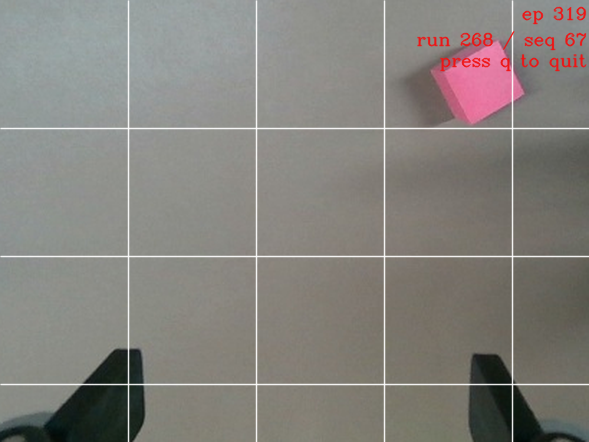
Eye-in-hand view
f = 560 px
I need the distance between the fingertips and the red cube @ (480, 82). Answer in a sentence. The Euclidean distance from the gripper fingertips to the red cube @ (480, 82) is 41.7 cm.
